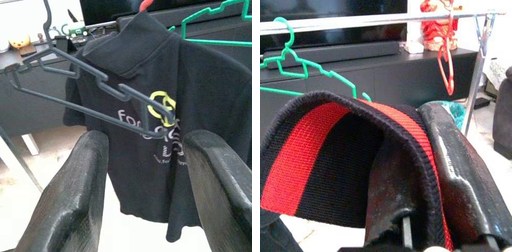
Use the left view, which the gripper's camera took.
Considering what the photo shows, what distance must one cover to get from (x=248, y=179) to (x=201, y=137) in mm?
28

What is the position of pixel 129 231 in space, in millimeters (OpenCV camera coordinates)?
(14, 411, 834)

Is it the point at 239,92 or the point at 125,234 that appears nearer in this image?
the point at 239,92

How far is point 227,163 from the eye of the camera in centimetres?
6.7

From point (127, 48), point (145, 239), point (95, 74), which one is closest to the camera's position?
point (95, 74)

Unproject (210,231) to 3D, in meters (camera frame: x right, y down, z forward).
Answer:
(0.030, 0.037, 0.074)

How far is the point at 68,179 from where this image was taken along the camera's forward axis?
0.210 ft

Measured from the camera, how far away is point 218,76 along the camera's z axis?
0.287 meters

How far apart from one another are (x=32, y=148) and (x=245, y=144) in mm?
1102

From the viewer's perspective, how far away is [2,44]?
3.458ft

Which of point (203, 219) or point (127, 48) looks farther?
point (127, 48)

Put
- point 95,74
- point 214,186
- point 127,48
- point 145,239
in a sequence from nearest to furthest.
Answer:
point 214,186
point 95,74
point 127,48
point 145,239

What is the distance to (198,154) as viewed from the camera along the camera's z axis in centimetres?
8.0

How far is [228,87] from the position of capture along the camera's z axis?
287 mm

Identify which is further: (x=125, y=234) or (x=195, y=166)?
(x=125, y=234)

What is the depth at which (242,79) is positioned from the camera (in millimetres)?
274

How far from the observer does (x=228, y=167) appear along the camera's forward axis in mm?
65

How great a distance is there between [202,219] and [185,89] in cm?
25.6

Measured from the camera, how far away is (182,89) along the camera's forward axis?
319mm

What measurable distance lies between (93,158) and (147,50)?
0.264 m

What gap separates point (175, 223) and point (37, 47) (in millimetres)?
931

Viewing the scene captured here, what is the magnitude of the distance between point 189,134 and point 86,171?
5.1 cm

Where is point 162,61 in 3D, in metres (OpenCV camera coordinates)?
(0.052, -0.093, 0.305)
